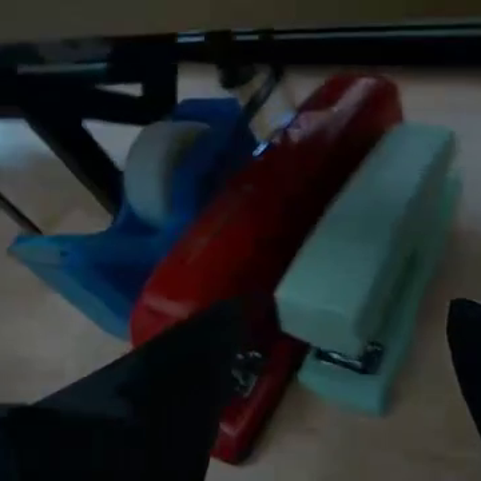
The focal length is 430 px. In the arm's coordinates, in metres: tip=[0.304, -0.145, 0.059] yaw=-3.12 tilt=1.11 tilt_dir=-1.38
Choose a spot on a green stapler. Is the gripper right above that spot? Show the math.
Green stapler: at (369, 273)
Going straight down, the gripper lands at: (374, 394)
Error right in the picture ≈ 0.008 m
Error up in the picture ≈ 0.018 m
Picture right, in the arm's axes = (cos(yaw), sin(yaw)) = (cos(-3.12), sin(-3.12)) = (-1.000, -0.022)
Picture up, in the arm's axes = (-sin(yaw), cos(yaw)) = (0.022, -1.000)
Move = error right * picture right + error up * picture up = 0.008 * (-1.000, -0.022) + 0.018 * (0.022, -1.000) = (-0.008, -0.018) m
Target = tip + move = (0.304, -0.145) + (-0.008, -0.018) = (0.296, -0.163) m
Length of the move = sqrt((-0.008)^2 + (-0.018)^2) = 0.01970 m
Lined up (within 0.02 m)? 0.01970 < 0.02, so yes
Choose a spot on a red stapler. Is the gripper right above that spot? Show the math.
Red stapler: at (267, 247)
Going straight down, the gripper lands at: (374, 394)
Error right in the picture ≈ -0.025 m
Error up in the picture ≈ 0.039 m
Picture right, in the arm's axes = (cos(yaw), sin(yaw)) = (cos(-3.12), sin(-3.12)) = (-1.000, -0.022)
Picture up, in the arm's axes = (-sin(yaw), cos(yaw)) = (0.022, -1.000)
Move = error right * picture right + error up * picture up = -0.025 * (-1.000, -0.022) + 0.039 * (0.022, -1.000) = (0.026, -0.038) m
Target = tip + move = (0.304, -0.145) + (0.026, -0.038) = (0.330, -0.183) m
Length of the move = sqrt(0.026^2 + (-0.038)^2) = 0.046 m
Lined up (within 0.02 m)? 0.046 >= 0.02, so no
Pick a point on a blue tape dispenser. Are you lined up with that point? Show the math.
Blue tape dispenser: at (128, 234)
Going straight down, the gripper lands at: (374, 394)
Error right in the picture ≈ -0.091 m
Error up in the picture ≈ 0.065 m
Picture right, in the arm's axes = (cos(yaw), sin(yaw)) = (cos(-3.12), sin(-3.12)) = (-1.000, -0.022)
Picture up, in the arm's axes = (-sin(yaw), cos(yaw)) = (0.022, -1.000)
Move = error right * picture right + error up * picture up = -0.091 * (-1.000, -0.022) + 0.065 * (0.022, -1.000) = (0.092, -0.063) m
Target = tip + move = (0.304, -0.145) + (0.092, -0.063) = (0.396, -0.208) m
Length of the move = sqrt(0.092^2 + (-0.063)^2) = 0.112 m
Lined up (within 0.02 m)? 0.112 >= 0.02, so no
